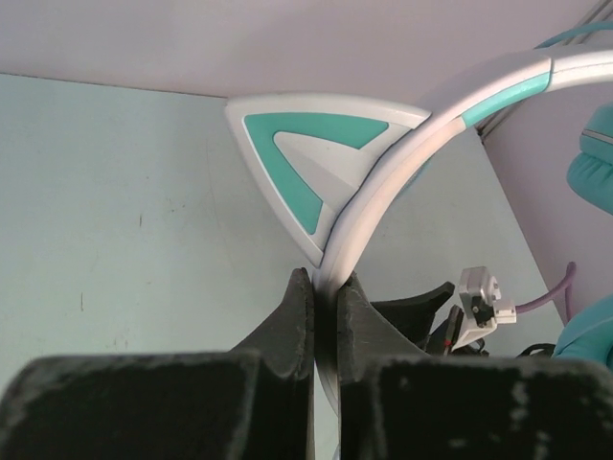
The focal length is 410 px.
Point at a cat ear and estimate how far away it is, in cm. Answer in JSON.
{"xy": [312, 138], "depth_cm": 10.8}
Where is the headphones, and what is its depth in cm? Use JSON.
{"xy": [338, 149], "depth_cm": 10.9}
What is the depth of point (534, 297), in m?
0.858
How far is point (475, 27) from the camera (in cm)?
78.9
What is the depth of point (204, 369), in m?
0.034
